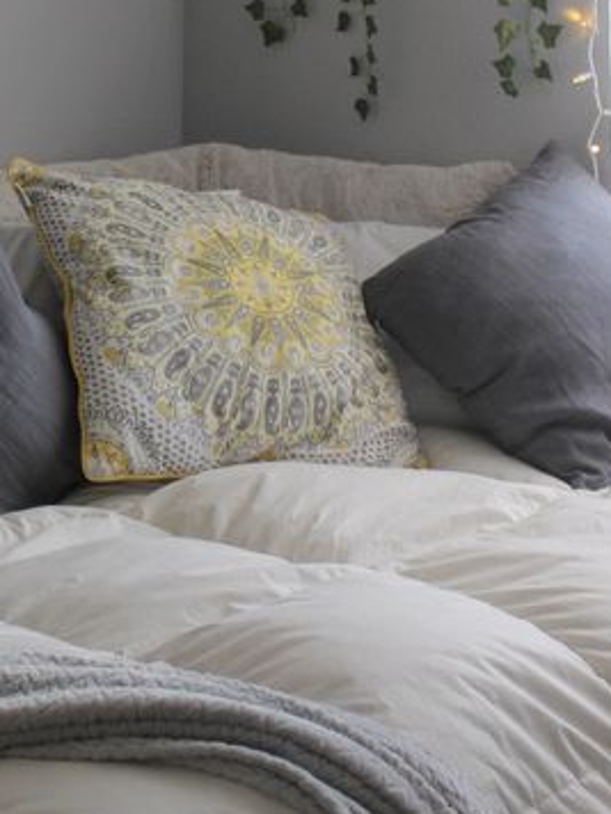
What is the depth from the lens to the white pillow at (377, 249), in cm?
398.8
